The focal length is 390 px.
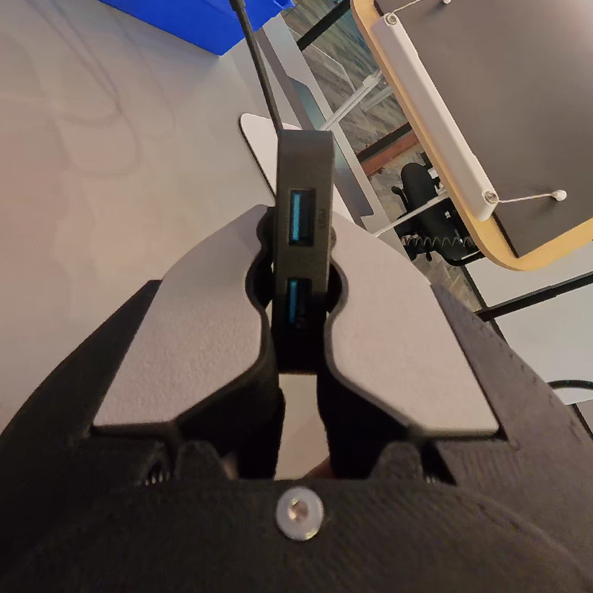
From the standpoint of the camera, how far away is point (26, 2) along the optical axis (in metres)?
0.24

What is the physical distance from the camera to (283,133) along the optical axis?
3.33 inches

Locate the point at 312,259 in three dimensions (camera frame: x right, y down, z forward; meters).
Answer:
(0.004, -0.010, 0.092)

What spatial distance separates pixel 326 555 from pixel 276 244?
6.0 centimetres

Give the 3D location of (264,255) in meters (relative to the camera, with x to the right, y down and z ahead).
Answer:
(-0.008, -0.012, 0.102)

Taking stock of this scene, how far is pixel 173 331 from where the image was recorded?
0.08m

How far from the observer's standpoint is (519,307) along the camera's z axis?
6.216 ft

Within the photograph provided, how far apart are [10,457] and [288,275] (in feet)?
0.19

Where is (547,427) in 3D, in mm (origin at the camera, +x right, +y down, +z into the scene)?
(41, 21, 67)

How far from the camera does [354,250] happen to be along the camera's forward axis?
0.339 ft

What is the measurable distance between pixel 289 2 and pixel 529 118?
0.28 m

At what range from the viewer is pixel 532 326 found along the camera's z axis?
4276 mm

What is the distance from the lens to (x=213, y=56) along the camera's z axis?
0.42m

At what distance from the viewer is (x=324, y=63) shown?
11.614 ft

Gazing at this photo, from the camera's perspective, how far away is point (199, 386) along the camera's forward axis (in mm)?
72
